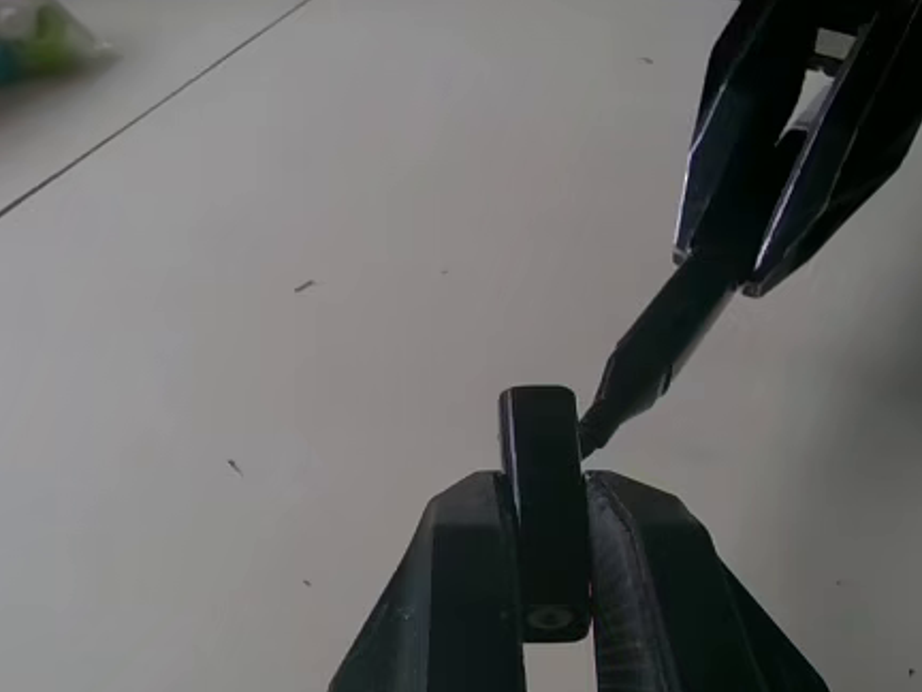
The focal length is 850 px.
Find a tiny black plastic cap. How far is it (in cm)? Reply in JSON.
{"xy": [541, 509], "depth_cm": 9.5}
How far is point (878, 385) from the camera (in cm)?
16.3
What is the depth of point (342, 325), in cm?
19.0
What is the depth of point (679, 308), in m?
0.136
